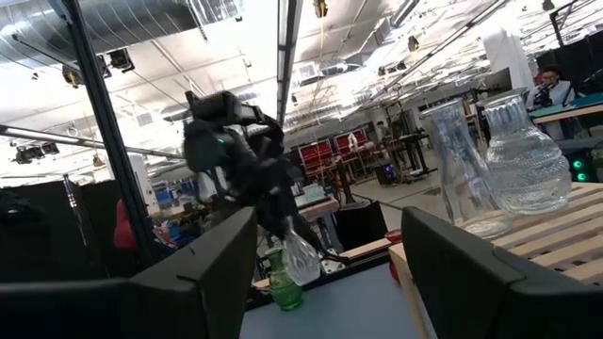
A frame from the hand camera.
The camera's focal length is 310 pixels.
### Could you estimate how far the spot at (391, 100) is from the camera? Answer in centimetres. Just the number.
532.9

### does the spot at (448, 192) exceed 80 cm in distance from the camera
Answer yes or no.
No.

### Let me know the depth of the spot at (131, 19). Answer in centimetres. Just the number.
232.7

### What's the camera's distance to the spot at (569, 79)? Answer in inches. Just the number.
120.5

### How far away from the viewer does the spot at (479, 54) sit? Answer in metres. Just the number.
4.844

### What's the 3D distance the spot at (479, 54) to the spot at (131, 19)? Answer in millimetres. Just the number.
4900

